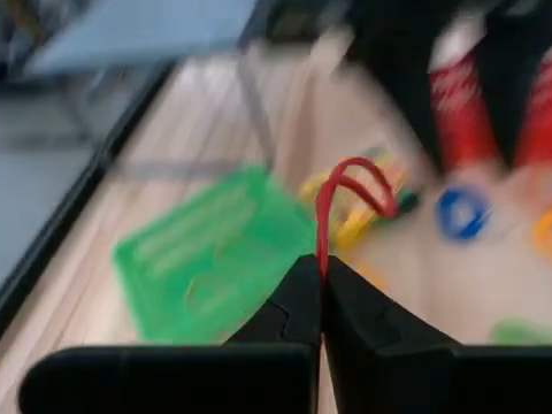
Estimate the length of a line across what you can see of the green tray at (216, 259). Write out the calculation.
Real size ≈ 15.6 cm
Edges: (132, 314), (306, 208)
Apparent size = √((306 - 132)² + (314 - 208)²) = 204 px
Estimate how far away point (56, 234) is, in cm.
42.3
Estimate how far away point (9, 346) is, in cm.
34.7
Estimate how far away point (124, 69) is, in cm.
35.6
